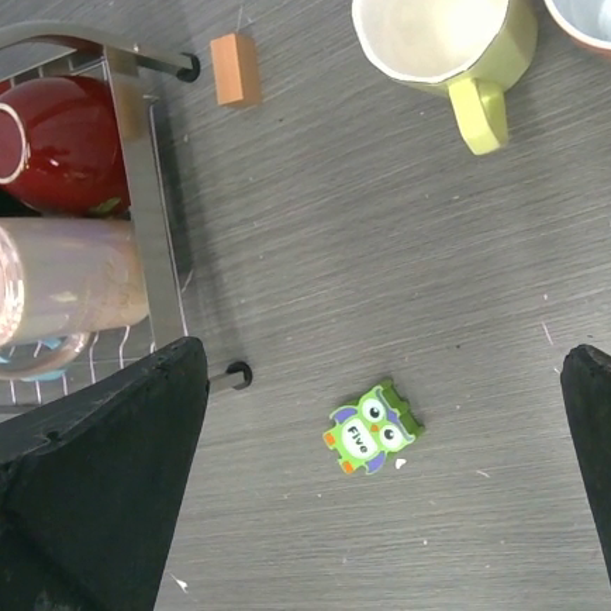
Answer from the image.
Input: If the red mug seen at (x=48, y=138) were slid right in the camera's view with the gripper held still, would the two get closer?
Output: yes
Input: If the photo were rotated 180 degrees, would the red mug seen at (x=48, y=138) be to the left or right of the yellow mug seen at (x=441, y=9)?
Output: right
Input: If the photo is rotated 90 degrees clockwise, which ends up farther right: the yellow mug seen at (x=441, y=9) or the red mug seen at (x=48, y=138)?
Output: the yellow mug
